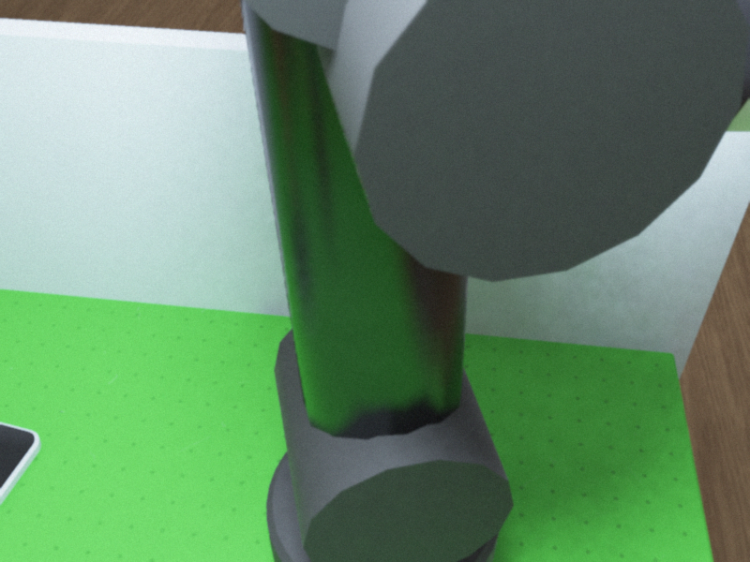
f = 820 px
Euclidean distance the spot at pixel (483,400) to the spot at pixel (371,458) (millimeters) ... 216
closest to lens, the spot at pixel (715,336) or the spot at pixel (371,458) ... spot at pixel (371,458)
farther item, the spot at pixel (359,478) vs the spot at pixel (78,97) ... spot at pixel (78,97)
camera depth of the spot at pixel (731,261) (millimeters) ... 2023
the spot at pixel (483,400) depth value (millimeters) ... 555
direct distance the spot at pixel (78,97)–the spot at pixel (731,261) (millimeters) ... 1857
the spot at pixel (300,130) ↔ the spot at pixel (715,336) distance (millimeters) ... 1771
